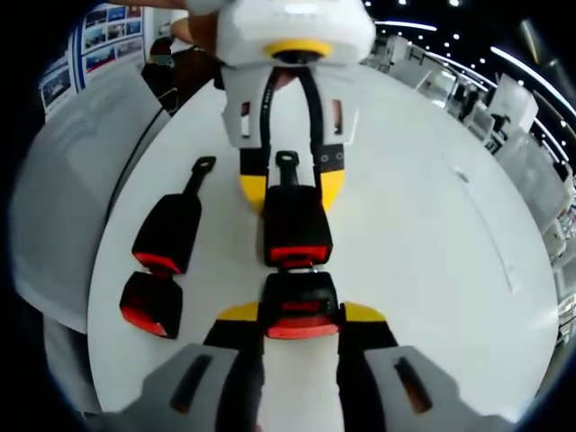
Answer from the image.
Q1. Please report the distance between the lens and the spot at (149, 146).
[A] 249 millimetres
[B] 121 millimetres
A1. A

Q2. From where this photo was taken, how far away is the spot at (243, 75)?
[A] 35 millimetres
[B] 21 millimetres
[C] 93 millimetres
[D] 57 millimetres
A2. C

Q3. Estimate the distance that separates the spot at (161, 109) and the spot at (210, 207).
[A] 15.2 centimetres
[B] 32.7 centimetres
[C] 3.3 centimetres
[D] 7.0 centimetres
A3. B

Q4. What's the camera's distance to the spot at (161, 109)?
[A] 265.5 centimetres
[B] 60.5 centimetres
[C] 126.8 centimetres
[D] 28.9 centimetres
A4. D

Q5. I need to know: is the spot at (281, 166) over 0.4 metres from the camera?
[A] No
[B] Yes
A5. A

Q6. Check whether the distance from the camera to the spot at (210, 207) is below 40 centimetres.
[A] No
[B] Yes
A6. B

